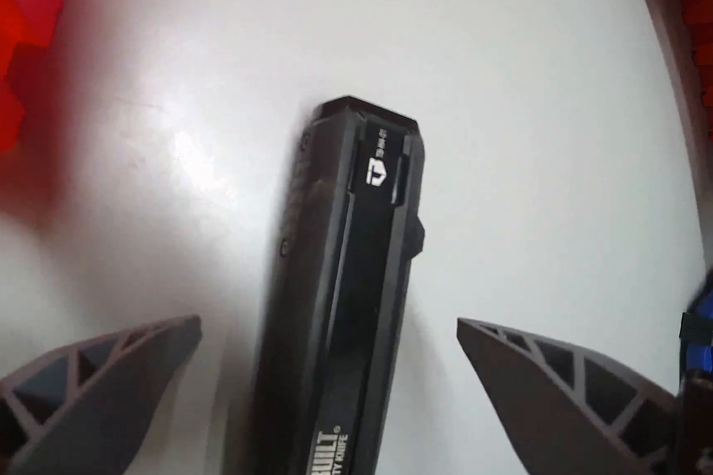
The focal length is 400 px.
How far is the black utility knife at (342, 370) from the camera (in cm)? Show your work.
Physical size ~ 3.9 cm
Opposite edges: (258, 353), (392, 380)
Size in pixels = sqrt((392 - 258)**2 + (380 - 353)**2) = 137 px
Distance from the camera = focal length * physical size / size in pixels = 400 * 3.9 / 137 = 11.4 cm
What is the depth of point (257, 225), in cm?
12.4
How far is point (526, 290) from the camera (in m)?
0.172
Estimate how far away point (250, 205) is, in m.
0.123
